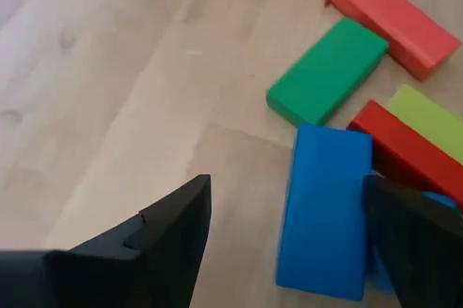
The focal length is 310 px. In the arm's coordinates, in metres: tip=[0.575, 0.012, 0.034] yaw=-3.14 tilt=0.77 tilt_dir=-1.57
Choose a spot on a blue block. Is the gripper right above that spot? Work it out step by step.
Blue block: at (323, 208)
Spot straight below the gripper: (284, 198)
Gap right in the picture ≈ 0.014 m
Gap up in the picture ≈ -0.004 m
Picture right, in the arm's axes = (cos(yaw), sin(yaw)) = (cos(-3.14), sin(-3.14)) = (-1.000, -0.002)
Picture up, in the arm's axes = (-sin(yaw), cos(yaw)) = (0.002, -1.000)
Move = gap right × picture right + gap up × picture up = 0.014 × (-1.000, -0.002) + (-0.004) × (0.002, -1.000) = (-0.014, 0.004) m
New position = tip + move = (0.575, 0.012) + (-0.014, 0.004) = (0.561, 0.016) m
Length of the move = √((-0.014)² + 0.004²) = 0.015 m
Lined up (within 0.02 m)? 0.015 < 0.02, so yes
